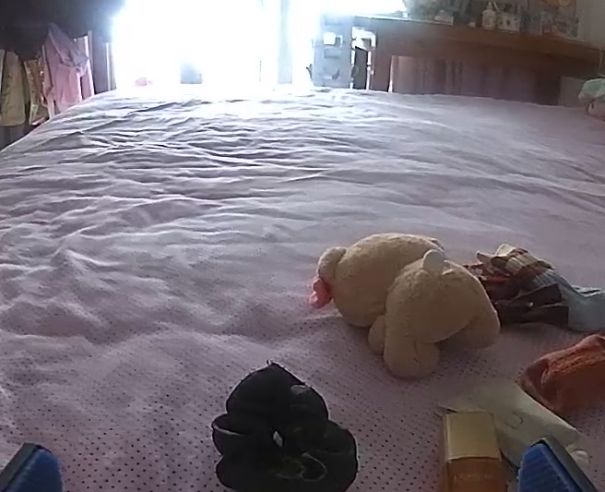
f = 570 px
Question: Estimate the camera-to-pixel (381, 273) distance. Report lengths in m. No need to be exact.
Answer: Approximately 0.37 metres.

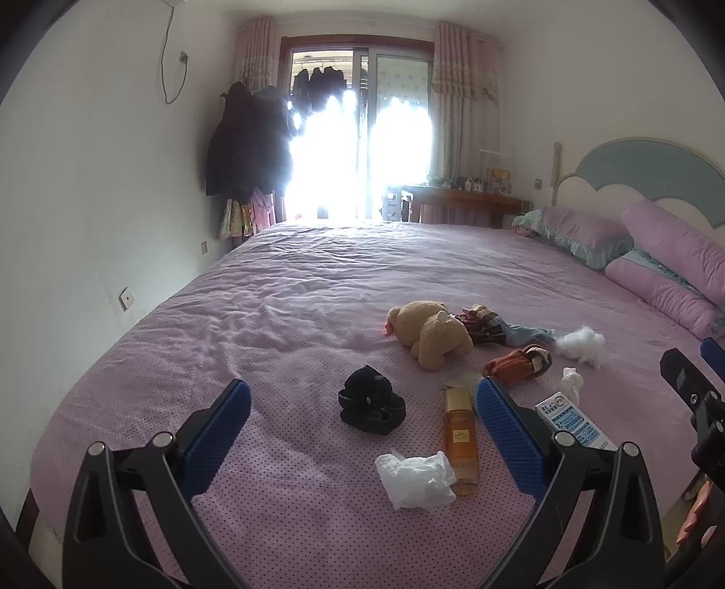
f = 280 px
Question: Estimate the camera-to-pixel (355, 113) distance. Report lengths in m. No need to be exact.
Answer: Approximately 2.22 metres.

